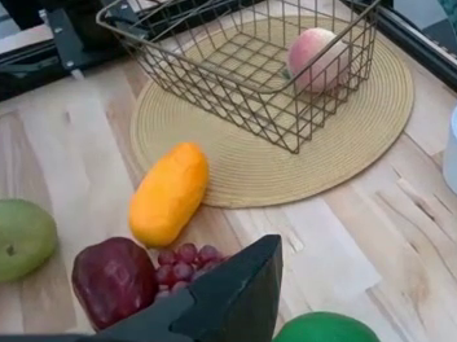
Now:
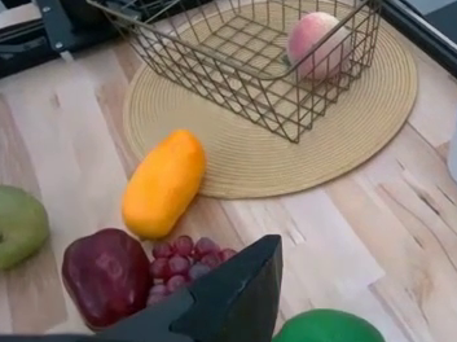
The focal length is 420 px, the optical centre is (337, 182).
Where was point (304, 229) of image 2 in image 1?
[304, 237]
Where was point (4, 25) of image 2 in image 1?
[18, 45]
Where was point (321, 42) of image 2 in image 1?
[318, 56]
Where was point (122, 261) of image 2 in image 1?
[129, 267]
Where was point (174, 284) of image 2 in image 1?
[177, 289]
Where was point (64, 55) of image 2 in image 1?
[74, 73]
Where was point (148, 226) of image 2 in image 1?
[153, 234]
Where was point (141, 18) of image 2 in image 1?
[148, 37]
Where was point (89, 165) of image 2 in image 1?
[98, 177]
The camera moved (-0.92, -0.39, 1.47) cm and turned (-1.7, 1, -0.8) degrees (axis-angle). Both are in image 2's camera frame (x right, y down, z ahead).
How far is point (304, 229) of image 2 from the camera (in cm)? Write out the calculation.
Match in image 1: (304, 237)
Lens distortion: small
With the camera's turn undone = (304, 237) rotated by (1.7, -1, 0.8) degrees = (296, 224)
Shift in x = 296 - 304 = -8 px, too small to triangulate
Depth ≈ 41.6 cm
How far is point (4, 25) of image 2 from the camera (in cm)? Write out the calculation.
Match in image 1: (18, 45)
Lens distortion: too large to triangulate
Depth ≈ 66.2 cm
